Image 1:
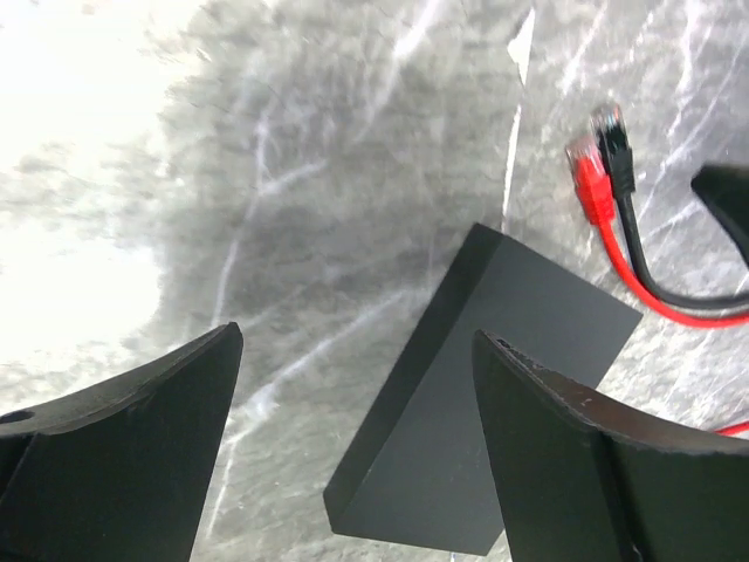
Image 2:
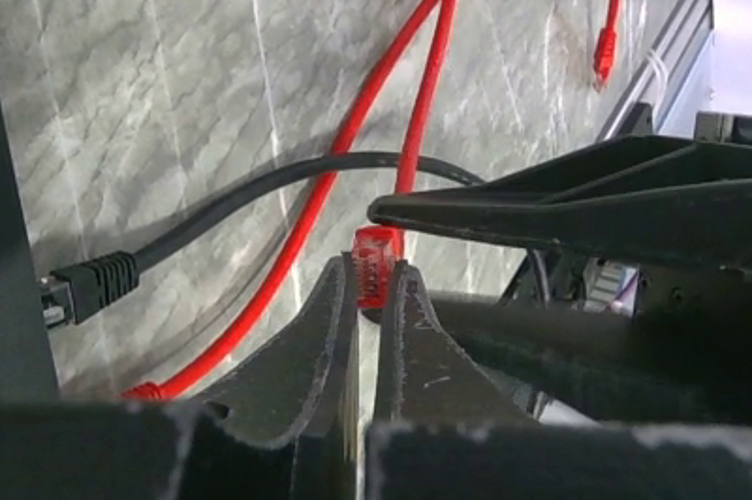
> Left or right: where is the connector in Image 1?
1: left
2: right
2: right
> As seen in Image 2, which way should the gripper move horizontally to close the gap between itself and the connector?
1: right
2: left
2: left
